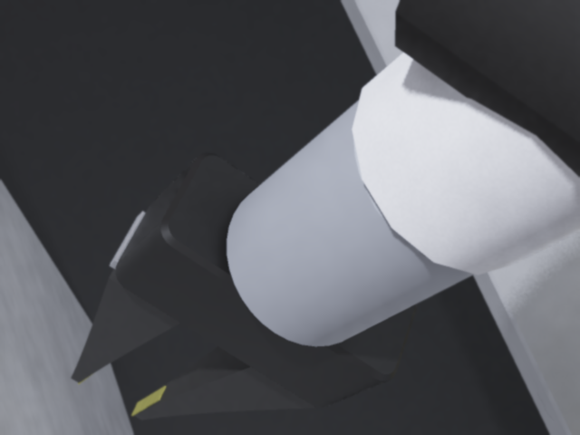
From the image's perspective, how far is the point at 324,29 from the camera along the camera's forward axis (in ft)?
5.356

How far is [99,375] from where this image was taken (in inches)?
45.14

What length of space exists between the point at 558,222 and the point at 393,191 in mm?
36

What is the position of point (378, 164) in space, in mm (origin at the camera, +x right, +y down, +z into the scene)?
(20, -12, 208)

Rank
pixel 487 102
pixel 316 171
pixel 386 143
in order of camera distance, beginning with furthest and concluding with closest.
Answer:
pixel 316 171 > pixel 386 143 > pixel 487 102

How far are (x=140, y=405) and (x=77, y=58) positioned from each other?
1.265m

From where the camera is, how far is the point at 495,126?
0.593ft

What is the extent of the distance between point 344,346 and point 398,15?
0.134 meters

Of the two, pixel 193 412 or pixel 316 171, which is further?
pixel 193 412

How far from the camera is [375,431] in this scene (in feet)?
4.537

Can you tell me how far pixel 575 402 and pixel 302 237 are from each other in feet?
1.173

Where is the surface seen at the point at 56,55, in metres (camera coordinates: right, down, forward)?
(-0.397, -0.275, 1.596)

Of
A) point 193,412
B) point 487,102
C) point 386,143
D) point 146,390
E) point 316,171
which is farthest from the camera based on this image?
point 146,390

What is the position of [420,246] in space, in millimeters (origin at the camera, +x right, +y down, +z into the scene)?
(29, 7, 212)

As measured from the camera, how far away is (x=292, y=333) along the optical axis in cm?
26.6

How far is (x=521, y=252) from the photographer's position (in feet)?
0.680

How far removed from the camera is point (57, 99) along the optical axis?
1.566 metres

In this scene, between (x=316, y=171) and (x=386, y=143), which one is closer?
(x=386, y=143)

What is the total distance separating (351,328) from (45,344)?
1.804 feet

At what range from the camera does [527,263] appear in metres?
0.571

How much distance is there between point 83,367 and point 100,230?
1112mm

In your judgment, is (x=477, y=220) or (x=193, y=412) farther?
(x=193, y=412)

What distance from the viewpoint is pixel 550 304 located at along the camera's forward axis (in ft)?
1.844
